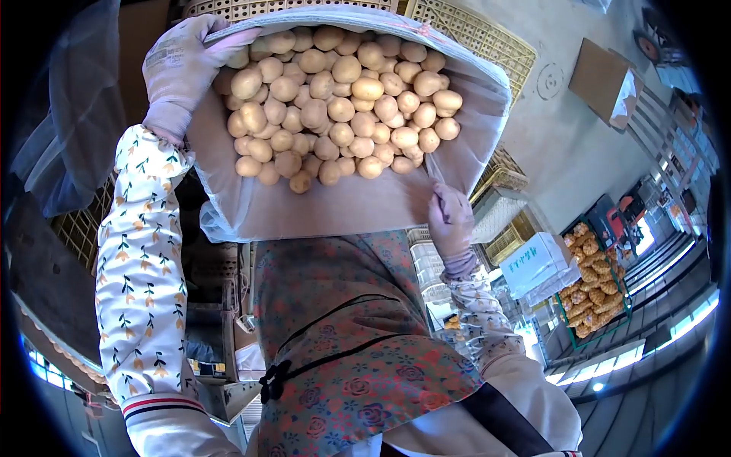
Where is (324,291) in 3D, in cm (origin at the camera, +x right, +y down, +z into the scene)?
(-7.1, 10.5, 38.2)

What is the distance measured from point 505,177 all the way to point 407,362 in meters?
1.19

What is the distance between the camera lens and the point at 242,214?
35.6 cm

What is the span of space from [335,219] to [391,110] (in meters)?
0.22

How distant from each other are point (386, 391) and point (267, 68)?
0.43 metres

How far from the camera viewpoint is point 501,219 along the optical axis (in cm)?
121.4

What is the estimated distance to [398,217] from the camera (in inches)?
17.43

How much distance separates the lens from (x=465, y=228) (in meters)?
0.35

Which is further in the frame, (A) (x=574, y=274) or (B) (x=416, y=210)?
(A) (x=574, y=274)

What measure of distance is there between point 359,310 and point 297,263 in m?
0.18

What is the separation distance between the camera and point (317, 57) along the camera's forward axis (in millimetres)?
288

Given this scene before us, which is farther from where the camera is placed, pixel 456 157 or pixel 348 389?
pixel 456 157

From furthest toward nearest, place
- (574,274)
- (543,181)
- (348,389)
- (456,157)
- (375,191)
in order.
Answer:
(543,181), (574,274), (375,191), (456,157), (348,389)

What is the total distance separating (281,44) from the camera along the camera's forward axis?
0.738 feet

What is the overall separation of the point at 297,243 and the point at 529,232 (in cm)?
189.4

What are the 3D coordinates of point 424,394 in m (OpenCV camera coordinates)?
(0.046, 0.132, 0.150)

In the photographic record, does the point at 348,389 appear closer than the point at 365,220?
Yes

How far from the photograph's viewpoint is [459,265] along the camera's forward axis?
0.37 m

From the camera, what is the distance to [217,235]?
1.175 ft

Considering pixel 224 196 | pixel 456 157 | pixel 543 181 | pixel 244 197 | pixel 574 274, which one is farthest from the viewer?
pixel 543 181

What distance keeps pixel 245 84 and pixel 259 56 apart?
59 mm

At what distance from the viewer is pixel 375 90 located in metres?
0.34

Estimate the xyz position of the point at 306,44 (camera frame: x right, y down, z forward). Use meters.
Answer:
(-0.091, -0.277, 0.265)
